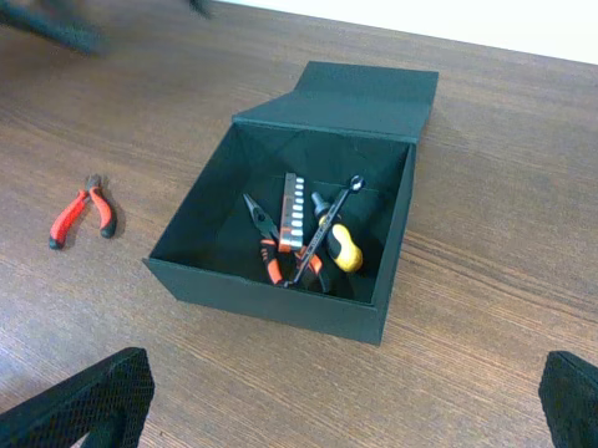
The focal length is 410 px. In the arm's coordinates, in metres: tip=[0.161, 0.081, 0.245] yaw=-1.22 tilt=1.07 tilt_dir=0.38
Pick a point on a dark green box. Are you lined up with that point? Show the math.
Dark green box: at (263, 296)
Where the gripper would land if it went straight down: below the image
Error right in the image ≈ -0.082 m
Error up in the image ≈ 0.120 m
Image right, in the arm's axes = (cos(yaw), sin(yaw)) = (cos(-1.22), sin(-1.22)) = (0.344, -0.939)
Image up, in the arm's axes = (-sin(yaw), cos(yaw)) = (0.939, 0.344)
Move = error right × image right + error up × image up = -0.082 × (0.344, -0.939) + 0.120 × (0.939, 0.344) = (0.084, 0.118) m
Target = tip + move = (0.161, 0.081) + (0.084, 0.118) = (0.245, 0.199) m
Distance to move = √(0.084² + 0.118²) = 0.145 m
Lined up (within 0.02 m)? 0.145 ≥ 0.02, so no
